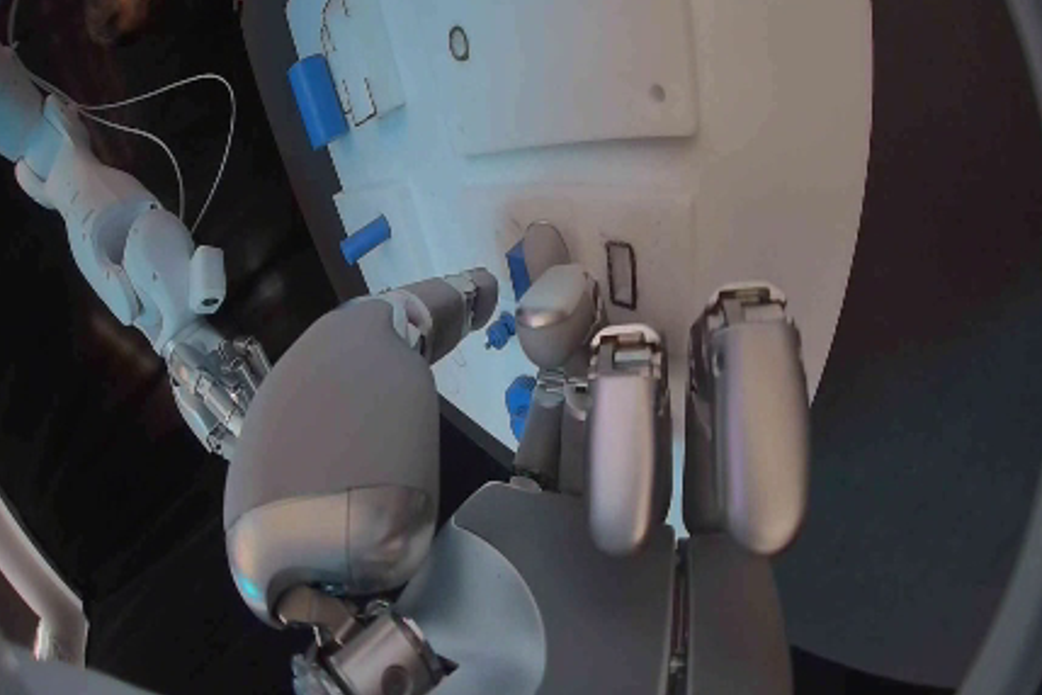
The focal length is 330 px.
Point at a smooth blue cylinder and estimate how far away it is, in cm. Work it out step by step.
Pixel: (314, 95)
Edge pixels: (303, 59), (330, 139)
Apparent span = sqrt((330 - 303)^2 + (139 - 59)^2) = 84 px
Physical span: about 5.7 cm
Distance from the camera = focal length * physical span / apparent span = 330 * 5.7 / 84 = 22.4 cm
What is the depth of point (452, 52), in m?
0.127
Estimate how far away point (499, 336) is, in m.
0.194
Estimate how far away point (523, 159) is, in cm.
13.6
